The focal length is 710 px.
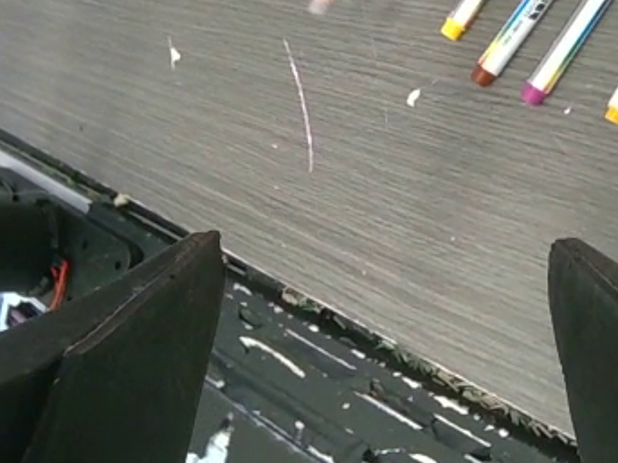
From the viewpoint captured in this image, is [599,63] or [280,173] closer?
[599,63]

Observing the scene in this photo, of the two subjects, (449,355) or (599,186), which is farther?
(449,355)

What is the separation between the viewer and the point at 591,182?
28.1 cm

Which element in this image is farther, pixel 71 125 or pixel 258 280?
pixel 71 125

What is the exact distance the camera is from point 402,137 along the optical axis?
1.124 feet

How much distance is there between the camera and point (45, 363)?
3.35 inches

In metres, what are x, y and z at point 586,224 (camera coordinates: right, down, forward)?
(0.114, -0.003, 0.281)

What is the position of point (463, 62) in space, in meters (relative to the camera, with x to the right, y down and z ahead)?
(0.073, -0.079, 0.321)

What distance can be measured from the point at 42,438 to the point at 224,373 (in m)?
0.340

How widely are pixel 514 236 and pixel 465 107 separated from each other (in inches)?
2.56

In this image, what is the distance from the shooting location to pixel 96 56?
1.702 feet

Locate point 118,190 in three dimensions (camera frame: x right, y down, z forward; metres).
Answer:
(-0.127, -0.029, 0.492)

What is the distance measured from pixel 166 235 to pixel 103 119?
0.357 feet

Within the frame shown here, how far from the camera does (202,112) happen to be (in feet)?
1.445

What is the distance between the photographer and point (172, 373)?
0.402 ft

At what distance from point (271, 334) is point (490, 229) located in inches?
5.58

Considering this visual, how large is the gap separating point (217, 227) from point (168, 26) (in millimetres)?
143

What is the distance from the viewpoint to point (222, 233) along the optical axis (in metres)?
0.423

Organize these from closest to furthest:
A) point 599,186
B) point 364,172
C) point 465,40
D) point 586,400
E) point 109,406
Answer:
point 109,406 → point 586,400 → point 599,186 → point 465,40 → point 364,172

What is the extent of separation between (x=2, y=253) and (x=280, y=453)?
230mm

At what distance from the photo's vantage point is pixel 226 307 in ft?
1.370

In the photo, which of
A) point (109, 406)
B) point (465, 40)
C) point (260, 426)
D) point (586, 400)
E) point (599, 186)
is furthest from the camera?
point (260, 426)

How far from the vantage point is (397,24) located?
13.68 inches
